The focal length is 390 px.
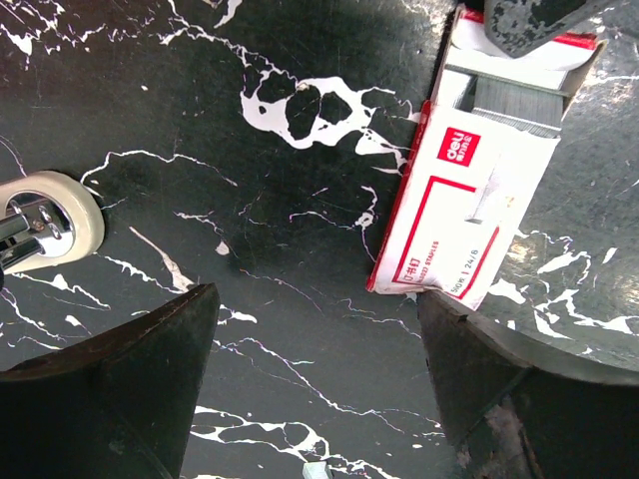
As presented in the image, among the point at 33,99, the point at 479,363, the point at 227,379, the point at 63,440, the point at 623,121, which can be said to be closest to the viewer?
the point at 63,440

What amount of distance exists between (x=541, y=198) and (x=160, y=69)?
0.135m

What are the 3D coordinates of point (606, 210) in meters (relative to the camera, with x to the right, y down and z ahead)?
(0.096, -0.011, 0.129)

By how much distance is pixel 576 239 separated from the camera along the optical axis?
13.5 cm

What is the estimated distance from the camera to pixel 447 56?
0.110 metres

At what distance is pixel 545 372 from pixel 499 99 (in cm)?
7.8

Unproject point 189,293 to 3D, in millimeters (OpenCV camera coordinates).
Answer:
(-44, 17, 130)

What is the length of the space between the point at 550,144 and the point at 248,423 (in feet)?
0.593

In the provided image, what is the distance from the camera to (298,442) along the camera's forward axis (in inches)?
7.81

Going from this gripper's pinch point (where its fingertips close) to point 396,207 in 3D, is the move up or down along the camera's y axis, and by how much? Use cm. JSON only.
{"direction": "up", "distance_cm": 3.1}

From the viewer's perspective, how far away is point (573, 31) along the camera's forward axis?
108 mm

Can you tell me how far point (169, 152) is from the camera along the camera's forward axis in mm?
142

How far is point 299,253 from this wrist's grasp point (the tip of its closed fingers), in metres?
0.017

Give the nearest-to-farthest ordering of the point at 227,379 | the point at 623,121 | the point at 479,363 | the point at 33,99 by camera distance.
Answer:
the point at 479,363
the point at 623,121
the point at 33,99
the point at 227,379

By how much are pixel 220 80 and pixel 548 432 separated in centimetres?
12.9

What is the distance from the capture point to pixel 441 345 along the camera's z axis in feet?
0.394

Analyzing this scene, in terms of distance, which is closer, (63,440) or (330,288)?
(63,440)

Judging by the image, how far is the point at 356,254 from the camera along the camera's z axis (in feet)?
0.488

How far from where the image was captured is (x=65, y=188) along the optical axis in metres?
0.147

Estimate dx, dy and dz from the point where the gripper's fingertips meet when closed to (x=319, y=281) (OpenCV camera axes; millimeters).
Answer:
(2, -4, 7)

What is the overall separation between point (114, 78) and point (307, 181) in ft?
0.247

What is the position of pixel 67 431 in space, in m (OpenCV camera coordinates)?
(-0.041, 0.030, 0.062)

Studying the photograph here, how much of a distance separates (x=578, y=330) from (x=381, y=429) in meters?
0.097

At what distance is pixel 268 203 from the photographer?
0.145m

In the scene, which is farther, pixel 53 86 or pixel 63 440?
pixel 53 86

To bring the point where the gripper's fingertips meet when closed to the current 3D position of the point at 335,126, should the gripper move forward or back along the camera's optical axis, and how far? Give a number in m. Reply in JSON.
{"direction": "back", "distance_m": 0.020}
